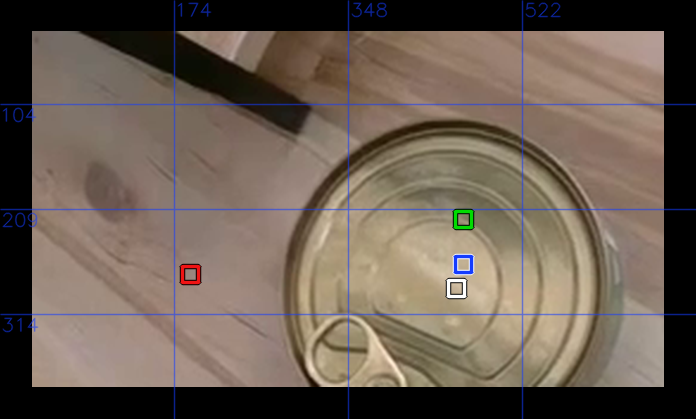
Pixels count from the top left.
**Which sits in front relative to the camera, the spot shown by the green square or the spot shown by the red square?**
The spot shown by the green square.

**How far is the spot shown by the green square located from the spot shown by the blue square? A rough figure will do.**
Approx. 1 cm.

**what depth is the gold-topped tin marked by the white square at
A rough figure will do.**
Approx. 20 cm.

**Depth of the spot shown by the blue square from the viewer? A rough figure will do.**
Approx. 20 cm.

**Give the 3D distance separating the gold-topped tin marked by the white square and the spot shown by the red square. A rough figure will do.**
Approx. 11 cm.

